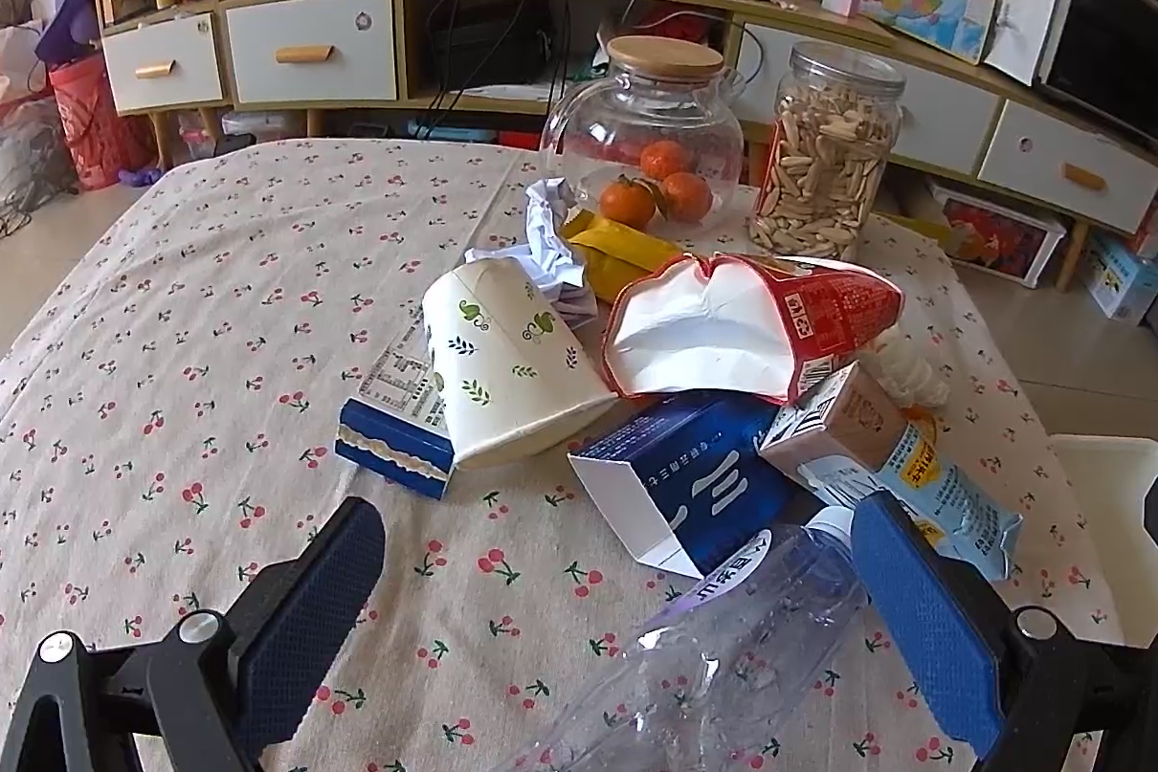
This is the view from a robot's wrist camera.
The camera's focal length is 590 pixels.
Input: Would someone who claims the red snack bag at <765, 326> lies left of the image centre be mistaken?
Output: yes
Input: Hooking the red snack bag at <765, 326> and towing it leftward across the picture would take it which way, toward the centre or away from the centre?
Output: toward the centre
